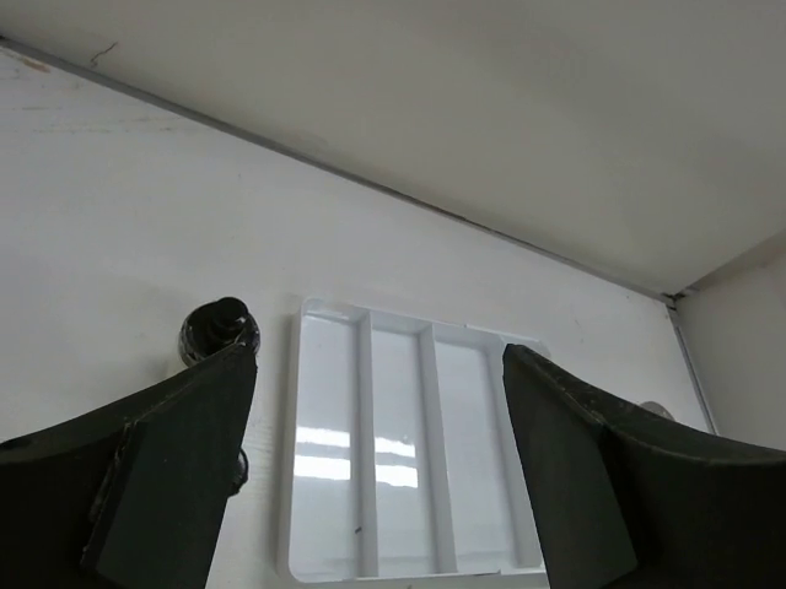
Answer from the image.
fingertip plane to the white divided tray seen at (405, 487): 8 cm
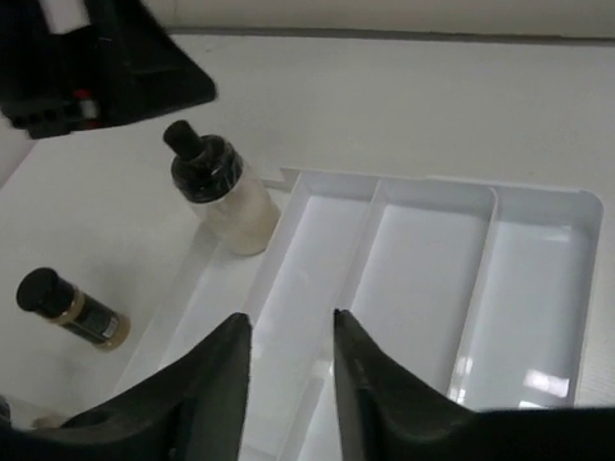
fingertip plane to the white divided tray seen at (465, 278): 17 cm
